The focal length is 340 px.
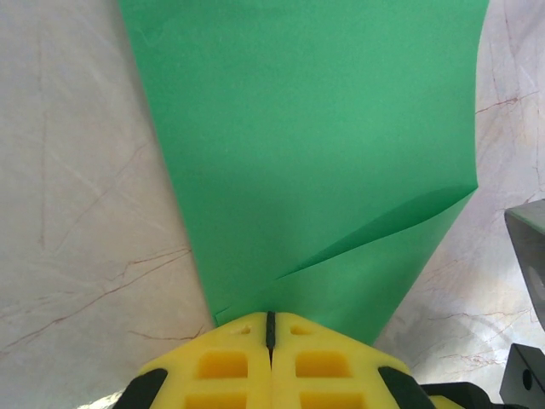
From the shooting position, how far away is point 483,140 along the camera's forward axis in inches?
4.53

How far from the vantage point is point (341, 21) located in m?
0.073

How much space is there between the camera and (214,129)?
6.8 centimetres

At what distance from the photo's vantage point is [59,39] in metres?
0.052

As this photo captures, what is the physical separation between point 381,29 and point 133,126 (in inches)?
2.40

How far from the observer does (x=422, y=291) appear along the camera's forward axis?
0.425ft

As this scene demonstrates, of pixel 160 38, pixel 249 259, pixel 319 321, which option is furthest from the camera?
pixel 319 321

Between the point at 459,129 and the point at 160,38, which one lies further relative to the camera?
the point at 459,129

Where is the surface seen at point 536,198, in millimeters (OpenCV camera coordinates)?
(122, -3, 150)

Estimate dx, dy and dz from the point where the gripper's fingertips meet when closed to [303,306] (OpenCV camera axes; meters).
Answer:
(0.010, -0.006, 0.004)

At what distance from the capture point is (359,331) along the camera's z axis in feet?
0.377

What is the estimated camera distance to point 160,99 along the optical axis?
0.201 feet

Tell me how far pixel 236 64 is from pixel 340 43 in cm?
2.6

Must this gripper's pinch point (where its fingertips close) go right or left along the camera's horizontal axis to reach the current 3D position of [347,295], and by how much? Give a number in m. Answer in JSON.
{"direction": "right", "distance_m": 0.024}

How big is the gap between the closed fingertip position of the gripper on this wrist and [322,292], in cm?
1.9

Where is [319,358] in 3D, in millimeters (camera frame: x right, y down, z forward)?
(11, 33, 71)

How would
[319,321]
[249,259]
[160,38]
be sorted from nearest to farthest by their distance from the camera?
1. [160,38]
2. [249,259]
3. [319,321]

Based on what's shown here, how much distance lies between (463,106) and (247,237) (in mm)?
80

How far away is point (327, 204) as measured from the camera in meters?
0.089

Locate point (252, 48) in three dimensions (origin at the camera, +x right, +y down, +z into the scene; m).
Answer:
(-0.003, -0.031, 0.065)

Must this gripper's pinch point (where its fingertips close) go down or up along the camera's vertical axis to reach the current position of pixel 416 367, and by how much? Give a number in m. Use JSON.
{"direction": "down", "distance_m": 0.038}

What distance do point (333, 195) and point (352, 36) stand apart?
0.038 m

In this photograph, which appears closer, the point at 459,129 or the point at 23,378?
the point at 23,378

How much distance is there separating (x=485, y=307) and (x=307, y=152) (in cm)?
14.3

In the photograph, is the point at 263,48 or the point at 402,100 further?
the point at 402,100

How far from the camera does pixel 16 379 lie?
0.215ft

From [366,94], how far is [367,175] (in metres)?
0.022
